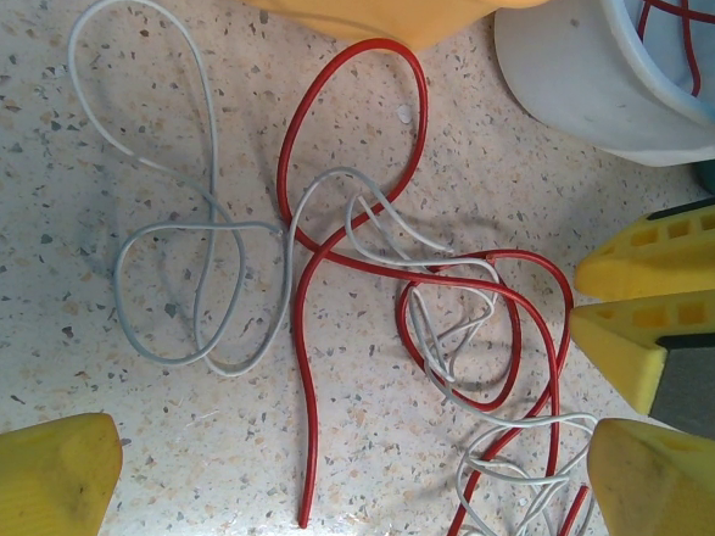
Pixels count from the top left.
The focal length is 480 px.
**Question:** In this picture, how far from the camera is point [469, 110] (cm)? Answer in JSON.
**Answer:** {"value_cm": 20.7}

**Question:** Could you tell me how far apart point [238, 475] and point [372, 48] really are (cm)? Answer in JSON.
**Answer:** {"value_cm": 15.3}

**Question:** Give the 3D distance separating point [29, 67] and point [355, 430]. [cm] Answer in JSON.
**Answer:** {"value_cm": 15.2}

**Question:** please estimate depth for point [355, 430]
[cm] Answer in JSON.
**Answer:** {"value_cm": 17.1}

**Question:** I need to know: is point [238, 475] nearer the camera than point [20, 405] is? Answer in JSON.
**Answer:** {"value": false}

**Question:** Does the camera see point [372, 48] from a shorter distance than point [29, 67]? Answer in JSON.
**Answer:** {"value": false}

**Question:** Compute the depth of point [207, 233] in camera coordinates. [cm] Answer in JSON.
**Answer:** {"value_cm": 15.0}

